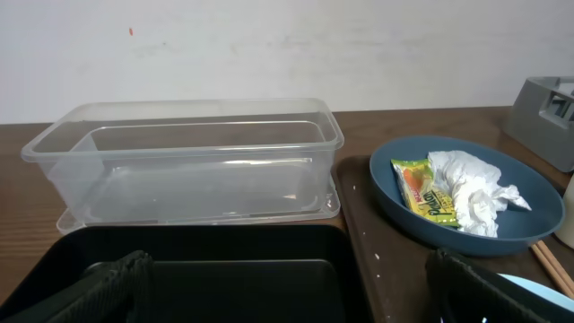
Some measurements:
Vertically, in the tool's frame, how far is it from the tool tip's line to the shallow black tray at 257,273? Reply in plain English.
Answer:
In end-effector coordinates, the vertical delta from the gripper's pointing axis to the shallow black tray at 257,273 is 5.9 inches down.
